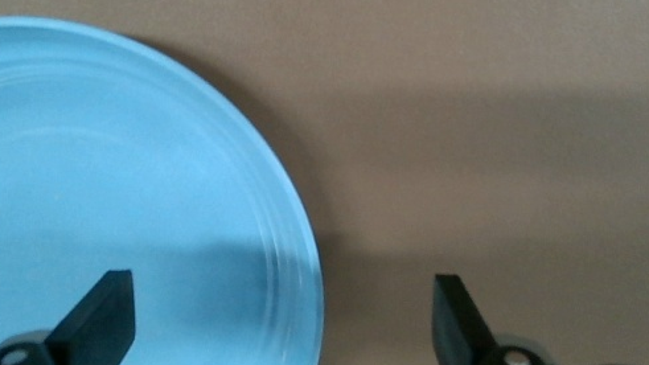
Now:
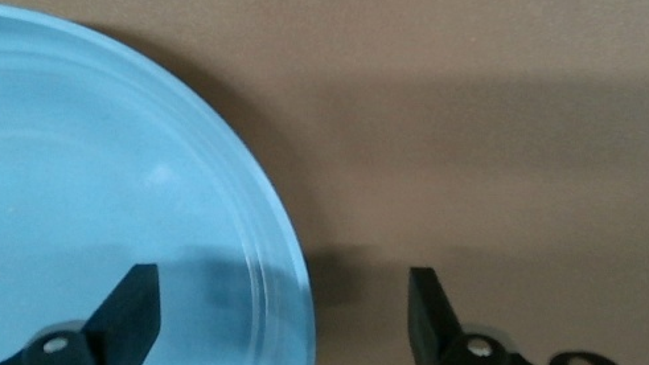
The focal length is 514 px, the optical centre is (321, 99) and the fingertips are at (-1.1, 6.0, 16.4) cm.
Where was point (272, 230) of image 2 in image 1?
[288, 219]
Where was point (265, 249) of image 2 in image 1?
[280, 236]
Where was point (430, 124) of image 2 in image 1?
[425, 126]
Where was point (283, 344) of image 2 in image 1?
[296, 319]
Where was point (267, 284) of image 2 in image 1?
[282, 268]
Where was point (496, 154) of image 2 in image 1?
[482, 152]
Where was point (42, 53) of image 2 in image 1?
[88, 61]
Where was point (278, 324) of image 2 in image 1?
[290, 303]
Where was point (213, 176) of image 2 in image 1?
[235, 170]
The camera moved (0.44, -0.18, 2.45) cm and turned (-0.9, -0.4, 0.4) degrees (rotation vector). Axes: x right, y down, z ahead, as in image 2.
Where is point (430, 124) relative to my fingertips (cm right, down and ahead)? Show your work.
Match in image 1: (425, 126)
Lens distortion: small
With the camera's turn undone = (425, 126) rotated by (0.9, 0.4, -0.4) degrees = (429, 117)
Disparity in y = 117 - 124 = -7 px, too small to triangulate
Estimated depth ≈ 16.8 cm
Right of the camera = (x - centre x) × depth / focal length = (430 - 321) × 16.8 / 514 = 3.6 cm
Down from the camera = (y - centre y) × depth / focal length = (124 - 99) × 16.8 / 514 = 0.8 cm
From the fingertips = (right, down, depth) - fingertips = (3.6, 0.8, 16.8) - (-1.1, 6.0, 16.4) = (4.7, -5.2, 0.4) cm
Would the fingertips close on that exact spot? no
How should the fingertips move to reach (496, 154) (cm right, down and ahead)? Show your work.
Match in image 1: (482, 152)
Lens distortion: small, but the point shifts too little to triangulate reliably
Estimated depth ≈ 16.8 cm
Right of the camera = (x - centre x) × depth / focal length = (496 - 321) × 16.8 / 514 = 5.7 cm
Down from the camera = (y - centre y) × depth / focal length = (154 - 99) × 16.8 / 514 = 1.8 cm
From the fingertips = (right, down, depth) - fingertips = (5.7, 1.8, 16.8) - (-1.1, 6.0, 16.4) = (6.8, -4.2, 0.4) cm
Would the fingertips close on that exact spot? no
